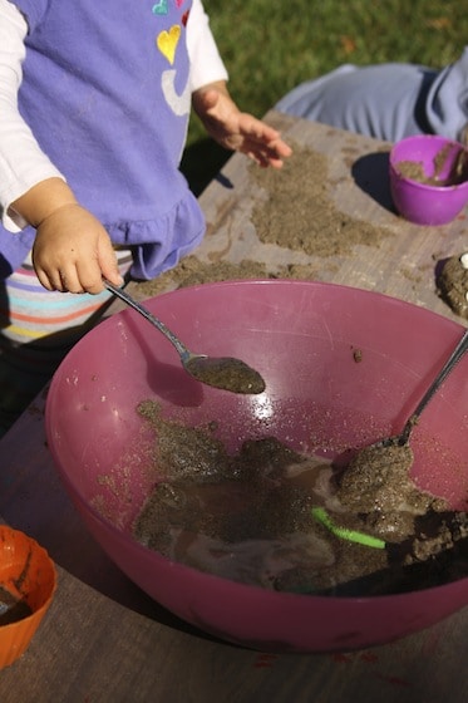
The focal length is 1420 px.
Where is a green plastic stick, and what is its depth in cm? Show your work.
Location: (345, 531)
Endpoints: (313, 514), (384, 547)
Span in pixels = √((384 − 313)² + (547 − 514)²) = 78 px
True span ≈ 5.5 cm
Distance from the camera = focal length × true span / span in pixels = 1420 × 5.5 / 78 = 100.1 cm
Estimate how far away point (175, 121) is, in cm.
122.2
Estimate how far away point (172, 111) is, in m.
1.21
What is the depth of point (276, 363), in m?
1.08
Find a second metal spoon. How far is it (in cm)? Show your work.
Location: (201, 362)
Endpoints: (104, 285), (257, 393)
Span in pixels = √((257 − 104)² + (393 − 285)²) = 187 px
True span ≈ 13.5 cm
Distance from the camera = focal length × true span / span in pixels = 1420 × 13.5 / 187 = 102.5 cm
